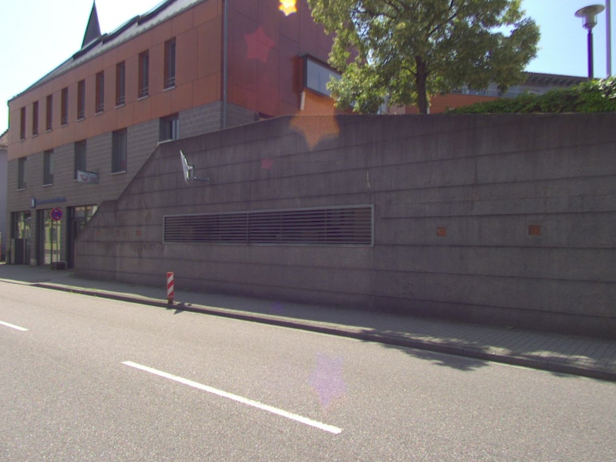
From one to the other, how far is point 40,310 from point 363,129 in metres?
7.73

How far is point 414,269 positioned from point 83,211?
19.1 m

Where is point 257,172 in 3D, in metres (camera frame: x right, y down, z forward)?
(-1.25, -1.39, 11.38)

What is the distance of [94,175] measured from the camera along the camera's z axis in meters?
19.9

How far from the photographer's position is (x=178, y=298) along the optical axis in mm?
11475

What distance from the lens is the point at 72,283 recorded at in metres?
15.3

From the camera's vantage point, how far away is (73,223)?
2199 cm

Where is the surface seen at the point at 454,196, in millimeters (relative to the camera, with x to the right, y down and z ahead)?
(2563, -597, 8505)

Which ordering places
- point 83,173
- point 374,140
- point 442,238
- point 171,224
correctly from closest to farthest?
1. point 442,238
2. point 374,140
3. point 171,224
4. point 83,173

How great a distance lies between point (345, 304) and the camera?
32.2ft

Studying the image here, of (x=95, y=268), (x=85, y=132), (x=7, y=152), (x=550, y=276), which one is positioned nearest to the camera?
(x=550, y=276)

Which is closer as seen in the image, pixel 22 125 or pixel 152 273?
pixel 152 273

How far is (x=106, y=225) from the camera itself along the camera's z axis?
1565 centimetres

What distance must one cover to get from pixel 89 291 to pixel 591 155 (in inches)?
484

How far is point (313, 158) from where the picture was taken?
408 inches

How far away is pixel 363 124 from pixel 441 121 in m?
1.61

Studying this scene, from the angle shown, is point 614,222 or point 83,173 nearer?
point 614,222

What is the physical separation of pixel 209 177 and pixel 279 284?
364cm

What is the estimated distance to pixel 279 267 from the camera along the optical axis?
10895 mm

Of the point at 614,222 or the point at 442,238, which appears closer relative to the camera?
the point at 614,222

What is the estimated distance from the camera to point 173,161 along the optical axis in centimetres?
1343

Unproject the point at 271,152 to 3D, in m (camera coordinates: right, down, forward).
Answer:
(-0.87, -1.81, 11.09)

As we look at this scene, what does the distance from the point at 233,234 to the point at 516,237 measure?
7630mm
